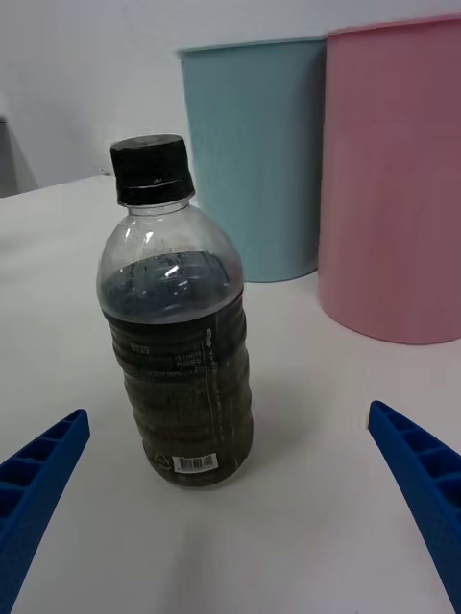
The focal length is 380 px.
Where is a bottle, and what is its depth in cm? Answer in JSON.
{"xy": [170, 295], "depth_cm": 15.3}
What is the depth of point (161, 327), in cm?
15.6
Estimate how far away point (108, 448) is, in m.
0.246
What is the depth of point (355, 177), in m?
0.271
